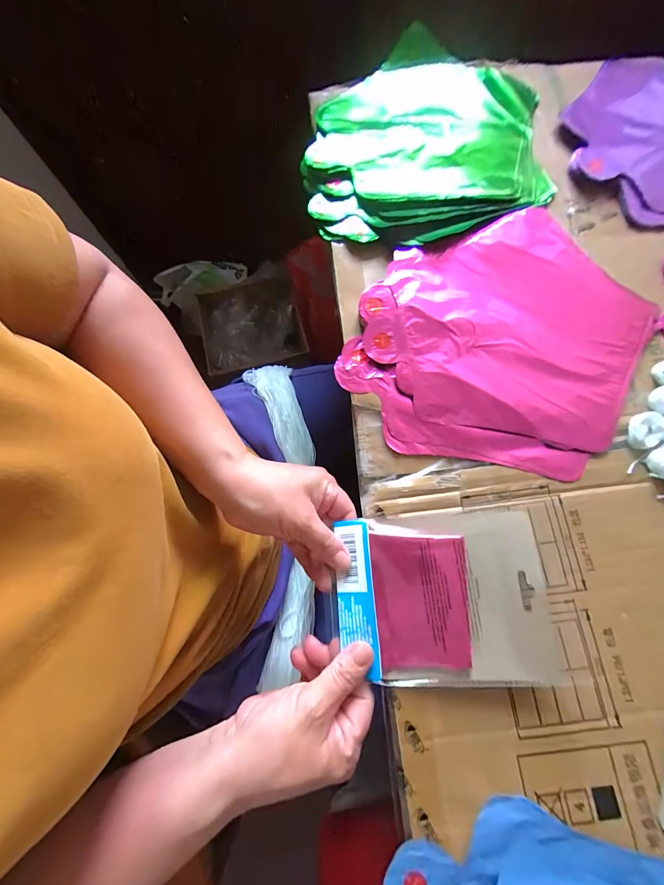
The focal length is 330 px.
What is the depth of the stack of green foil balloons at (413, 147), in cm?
37.2
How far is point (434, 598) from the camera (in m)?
0.243
